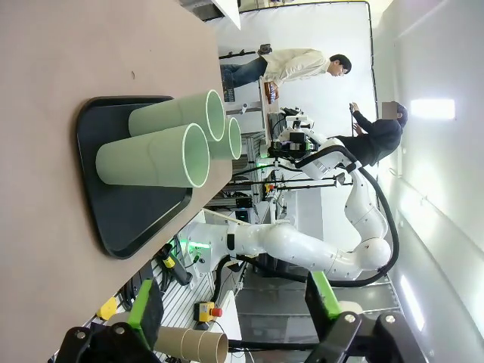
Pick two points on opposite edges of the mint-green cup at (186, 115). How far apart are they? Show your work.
Actual size ≈ 17.0 cm
Endpoints: (130, 115), (224, 115)
Apparent size = 224 − 130 = 94 px
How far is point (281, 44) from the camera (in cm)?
305.6
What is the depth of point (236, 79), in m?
2.704
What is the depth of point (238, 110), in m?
2.248
